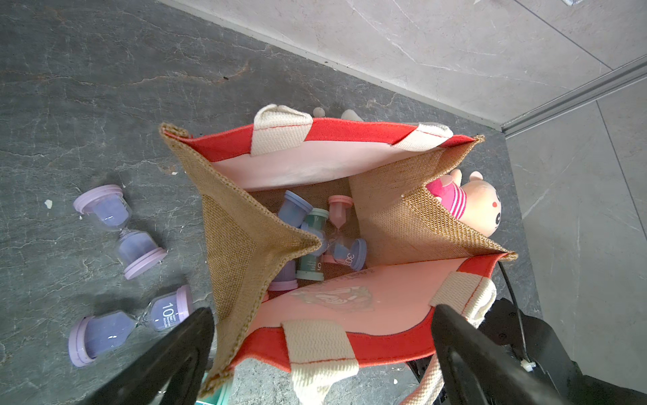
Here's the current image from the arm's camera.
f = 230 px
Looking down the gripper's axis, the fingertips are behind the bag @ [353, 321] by 0.05 metres.
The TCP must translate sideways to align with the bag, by 0.02 metres right.
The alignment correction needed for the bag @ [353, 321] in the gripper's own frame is 0.02 metres right and 0.07 metres down.
